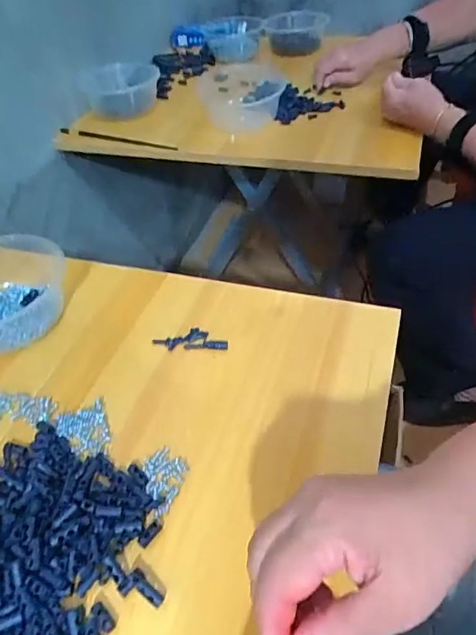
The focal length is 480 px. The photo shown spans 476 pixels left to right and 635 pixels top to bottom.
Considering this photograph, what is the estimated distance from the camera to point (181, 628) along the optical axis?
0.943ft

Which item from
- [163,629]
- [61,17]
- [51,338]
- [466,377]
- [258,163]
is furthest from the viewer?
[61,17]

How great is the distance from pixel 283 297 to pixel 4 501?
29.7cm

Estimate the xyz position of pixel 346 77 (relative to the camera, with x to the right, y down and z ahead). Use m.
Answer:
(0.179, -0.396, 0.800)

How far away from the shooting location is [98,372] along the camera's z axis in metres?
0.436

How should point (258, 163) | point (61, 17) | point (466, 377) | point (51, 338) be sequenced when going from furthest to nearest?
point (61, 17) > point (466, 377) > point (258, 163) > point (51, 338)

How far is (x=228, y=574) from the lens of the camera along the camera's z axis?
1.037 feet

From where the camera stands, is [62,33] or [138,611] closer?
[138,611]

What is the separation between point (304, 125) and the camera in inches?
29.70

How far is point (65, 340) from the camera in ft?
1.495

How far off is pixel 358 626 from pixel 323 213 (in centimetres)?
101.7

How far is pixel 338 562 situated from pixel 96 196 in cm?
81.5

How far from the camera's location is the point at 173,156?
724mm

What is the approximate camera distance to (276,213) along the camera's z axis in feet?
3.785

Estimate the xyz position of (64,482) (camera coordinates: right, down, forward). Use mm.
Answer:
(-124, 119, 345)

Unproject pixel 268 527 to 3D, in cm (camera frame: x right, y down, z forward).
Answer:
(1.5, 10.4, 23.5)

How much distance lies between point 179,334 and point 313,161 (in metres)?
0.361

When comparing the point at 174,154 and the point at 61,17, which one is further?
the point at 61,17

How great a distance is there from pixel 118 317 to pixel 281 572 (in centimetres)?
32.2

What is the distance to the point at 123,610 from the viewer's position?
293 millimetres

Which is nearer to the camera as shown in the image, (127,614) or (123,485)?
(127,614)

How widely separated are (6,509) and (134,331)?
7.44 inches

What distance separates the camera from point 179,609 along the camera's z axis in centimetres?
29.4
